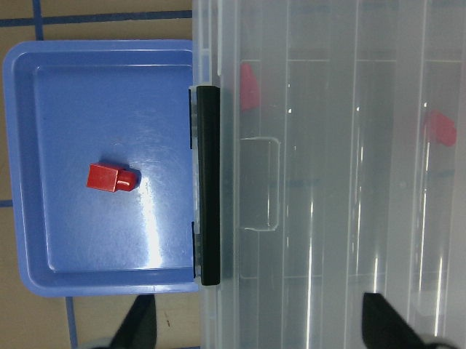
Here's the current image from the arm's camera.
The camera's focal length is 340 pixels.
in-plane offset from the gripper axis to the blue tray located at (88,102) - 209 millimetres to the left, 125 millimetres up
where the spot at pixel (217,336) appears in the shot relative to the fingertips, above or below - Below
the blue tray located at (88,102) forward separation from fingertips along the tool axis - 307 millimetres
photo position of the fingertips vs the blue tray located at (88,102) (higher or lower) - Lower
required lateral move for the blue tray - Left
